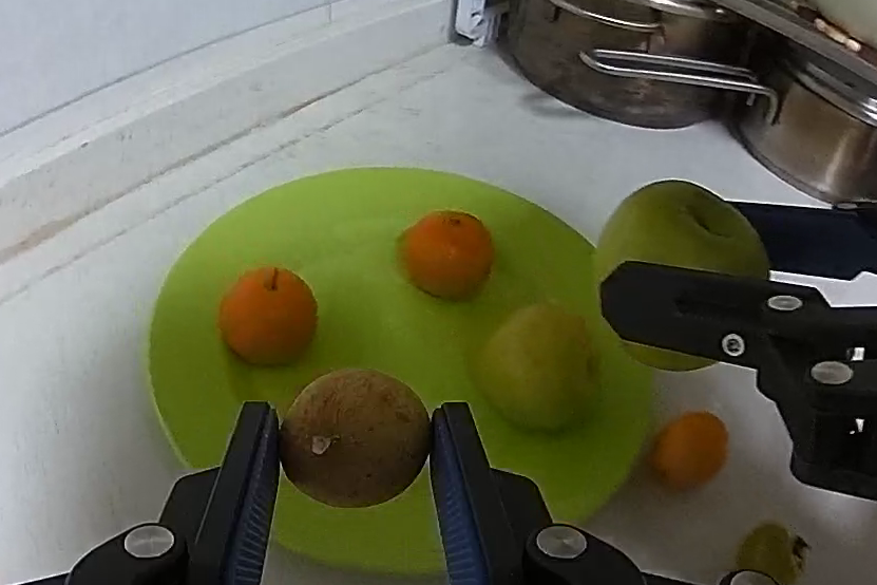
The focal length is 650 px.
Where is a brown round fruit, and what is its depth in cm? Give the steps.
Pixel: (355, 437)
Endpoints: (355, 369), (355, 508)
Span in pixels = 508 − 369 = 139 px
Actual span ≈ 2.6 cm
Distance = focal length × actual span ÷ span in pixels = 650 × 2.6 ÷ 139 = 12.2 cm
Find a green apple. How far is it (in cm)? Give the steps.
Pixel: (537, 366)
Endpoints: (513, 423), (570, 311)
Span in pixels = √((570 − 513)² + (423 − 311)²) = 126 px
Actual span ≈ 4.8 cm
Distance = focal length × actual span ÷ span in pixels = 650 × 4.8 ÷ 126 = 24.8 cm
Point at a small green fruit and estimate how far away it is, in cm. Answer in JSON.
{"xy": [771, 552], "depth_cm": 19.0}
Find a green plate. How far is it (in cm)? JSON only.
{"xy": [361, 214], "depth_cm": 33.8}
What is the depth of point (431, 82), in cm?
47.3
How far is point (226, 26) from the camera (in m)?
0.377
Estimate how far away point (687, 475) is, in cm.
22.4
